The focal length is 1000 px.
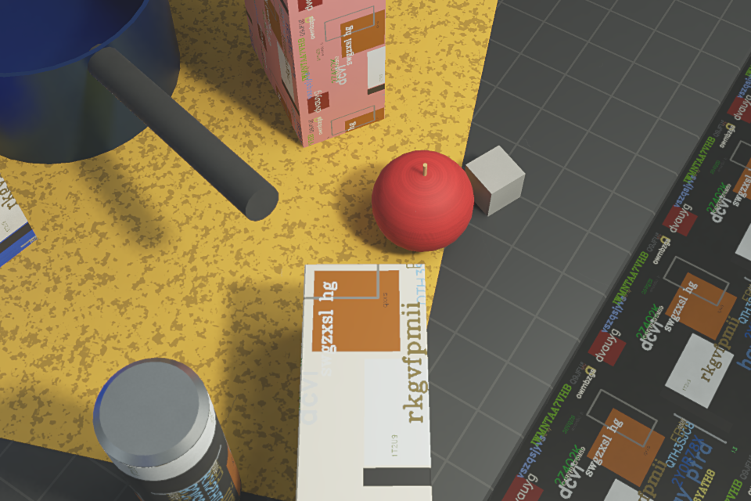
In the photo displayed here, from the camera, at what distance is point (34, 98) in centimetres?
62.2

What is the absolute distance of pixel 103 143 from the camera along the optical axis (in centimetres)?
68.1

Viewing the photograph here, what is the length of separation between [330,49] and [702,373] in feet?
3.906

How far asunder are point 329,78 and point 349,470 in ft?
0.860

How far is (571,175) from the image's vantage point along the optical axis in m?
0.681

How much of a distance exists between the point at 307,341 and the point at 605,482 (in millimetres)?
1114

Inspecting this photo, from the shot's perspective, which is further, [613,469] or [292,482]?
[613,469]

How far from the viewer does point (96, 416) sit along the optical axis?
455 mm

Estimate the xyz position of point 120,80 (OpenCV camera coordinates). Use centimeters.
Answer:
(-15.1, -10.1, 59.5)

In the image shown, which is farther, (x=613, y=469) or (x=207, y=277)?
(x=613, y=469)

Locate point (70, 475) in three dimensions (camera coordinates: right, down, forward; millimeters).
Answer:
(-176, 130, 578)

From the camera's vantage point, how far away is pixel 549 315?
628 mm

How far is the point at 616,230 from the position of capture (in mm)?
659

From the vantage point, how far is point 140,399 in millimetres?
457

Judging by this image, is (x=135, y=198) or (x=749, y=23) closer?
(x=135, y=198)

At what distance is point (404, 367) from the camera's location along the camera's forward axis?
0.524 meters

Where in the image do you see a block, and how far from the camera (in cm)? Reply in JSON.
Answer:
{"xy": [494, 180], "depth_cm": 64.6}

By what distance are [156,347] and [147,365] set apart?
6.07 inches
